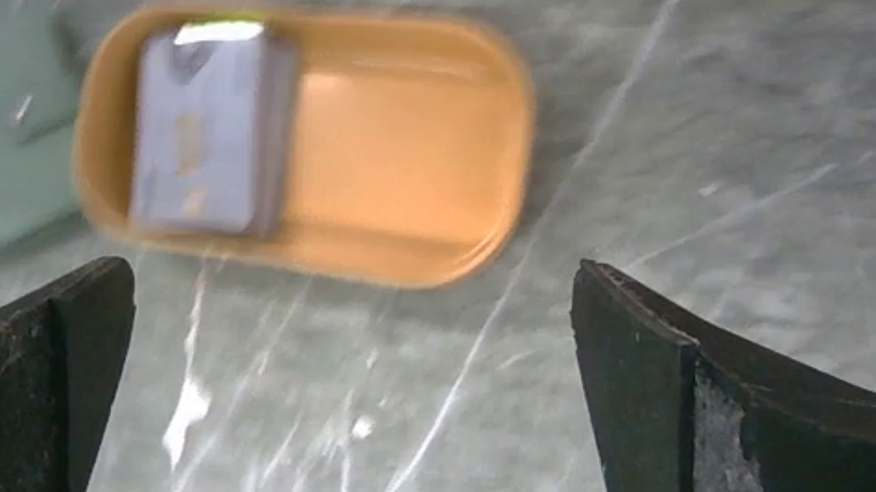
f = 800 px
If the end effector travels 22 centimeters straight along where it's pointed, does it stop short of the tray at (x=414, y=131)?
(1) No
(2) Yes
(1) No

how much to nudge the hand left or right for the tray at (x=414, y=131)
1.9 centimeters right

